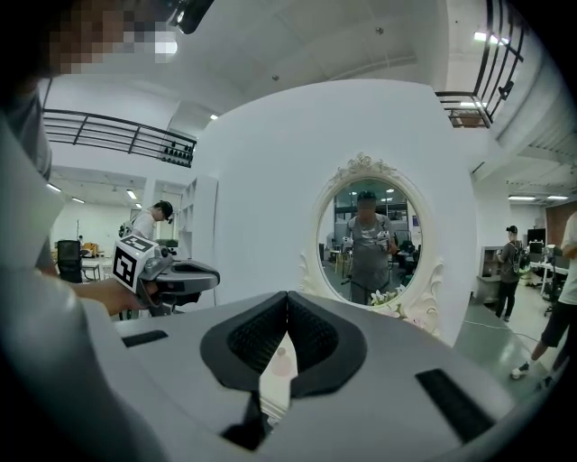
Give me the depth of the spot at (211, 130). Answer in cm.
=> 202.4cm
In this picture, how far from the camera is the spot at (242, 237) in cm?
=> 105.2cm
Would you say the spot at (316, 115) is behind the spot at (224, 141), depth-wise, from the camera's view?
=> No
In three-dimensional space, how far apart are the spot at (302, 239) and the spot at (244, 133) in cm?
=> 125.7cm
